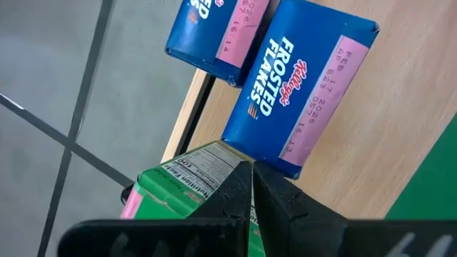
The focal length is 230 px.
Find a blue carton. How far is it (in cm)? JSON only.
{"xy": [316, 43], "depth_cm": 8.8}
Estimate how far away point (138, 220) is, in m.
0.036
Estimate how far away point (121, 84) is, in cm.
131.4
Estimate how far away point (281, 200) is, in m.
0.068
